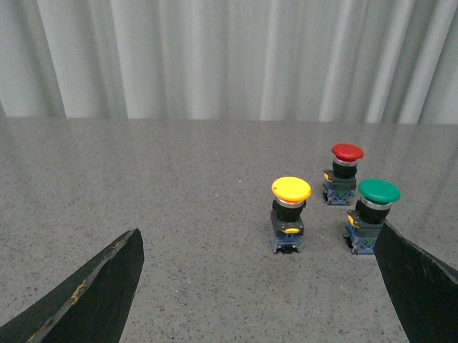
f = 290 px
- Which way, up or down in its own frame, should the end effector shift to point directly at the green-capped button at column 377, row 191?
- Down
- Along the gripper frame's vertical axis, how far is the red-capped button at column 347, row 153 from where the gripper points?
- 8.2 centimetres down
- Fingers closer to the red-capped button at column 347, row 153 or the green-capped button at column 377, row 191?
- The green-capped button
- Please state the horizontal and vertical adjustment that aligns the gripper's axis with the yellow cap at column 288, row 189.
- 5.0 centimetres right, 8.0 centimetres down
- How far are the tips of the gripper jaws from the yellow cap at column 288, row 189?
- 18.2 centimetres
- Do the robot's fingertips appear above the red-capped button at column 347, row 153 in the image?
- No
